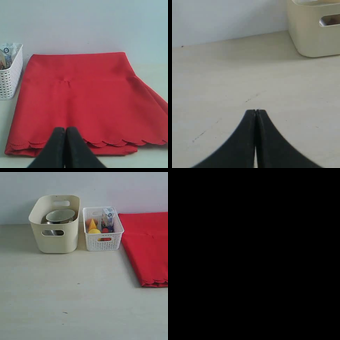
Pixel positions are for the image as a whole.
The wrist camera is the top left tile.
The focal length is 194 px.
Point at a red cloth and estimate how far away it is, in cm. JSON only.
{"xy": [90, 97], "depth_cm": 49.9}
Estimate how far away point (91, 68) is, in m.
0.617
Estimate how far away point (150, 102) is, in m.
0.456
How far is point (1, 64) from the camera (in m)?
0.593
